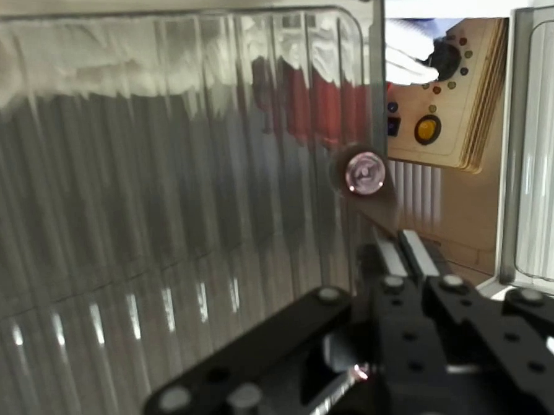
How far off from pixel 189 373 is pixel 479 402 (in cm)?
5.8

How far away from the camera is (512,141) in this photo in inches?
12.77

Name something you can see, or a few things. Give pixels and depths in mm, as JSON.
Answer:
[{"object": "yellow button", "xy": [426, 131], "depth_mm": 336}, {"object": "brown handle", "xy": [379, 202], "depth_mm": 166}, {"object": "tan panel", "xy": [457, 114], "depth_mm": 317}, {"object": "white cloth", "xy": [405, 53], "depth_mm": 285}]

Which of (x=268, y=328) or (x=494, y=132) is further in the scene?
(x=494, y=132)

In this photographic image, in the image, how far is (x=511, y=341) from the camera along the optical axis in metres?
0.093

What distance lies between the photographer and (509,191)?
0.338m

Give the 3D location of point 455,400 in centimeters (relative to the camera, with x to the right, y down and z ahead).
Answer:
(3.1, 3.3, 7.5)

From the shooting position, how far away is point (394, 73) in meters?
0.297

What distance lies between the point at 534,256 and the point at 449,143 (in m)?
0.114

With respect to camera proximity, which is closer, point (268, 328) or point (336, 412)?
point (336, 412)

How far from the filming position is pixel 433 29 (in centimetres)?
29.3

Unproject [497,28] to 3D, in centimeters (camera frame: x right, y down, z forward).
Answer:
(15.1, -12.2, 30.1)

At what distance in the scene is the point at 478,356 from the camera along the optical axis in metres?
0.093

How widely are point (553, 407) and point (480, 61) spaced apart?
286mm

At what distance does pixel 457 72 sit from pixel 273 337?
11.09 inches

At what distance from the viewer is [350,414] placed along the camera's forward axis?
8.4 centimetres

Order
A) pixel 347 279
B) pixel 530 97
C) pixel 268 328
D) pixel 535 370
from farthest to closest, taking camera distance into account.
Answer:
pixel 530 97
pixel 347 279
pixel 268 328
pixel 535 370

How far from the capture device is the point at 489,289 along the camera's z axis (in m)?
0.349
